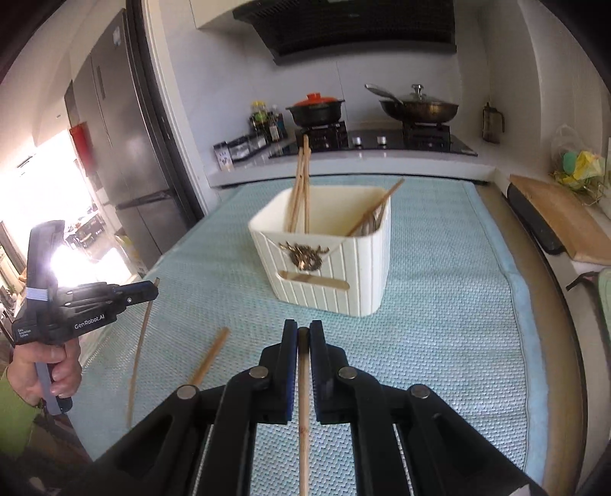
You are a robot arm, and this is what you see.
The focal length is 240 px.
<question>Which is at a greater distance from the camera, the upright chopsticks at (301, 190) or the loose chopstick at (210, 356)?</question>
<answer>My answer is the upright chopsticks.</answer>
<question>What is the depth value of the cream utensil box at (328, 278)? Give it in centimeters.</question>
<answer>Looks like 26.5 cm.</answer>
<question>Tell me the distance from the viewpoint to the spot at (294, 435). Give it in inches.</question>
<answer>Depth: 7.7 in.</answer>
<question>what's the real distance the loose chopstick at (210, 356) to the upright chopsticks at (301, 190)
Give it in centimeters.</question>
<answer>Somewhere around 27.4 cm.</answer>
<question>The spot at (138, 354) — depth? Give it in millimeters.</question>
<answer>Somewhere near 294 mm.</answer>
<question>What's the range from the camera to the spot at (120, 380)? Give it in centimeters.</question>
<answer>Maybe 26.6 cm.</answer>
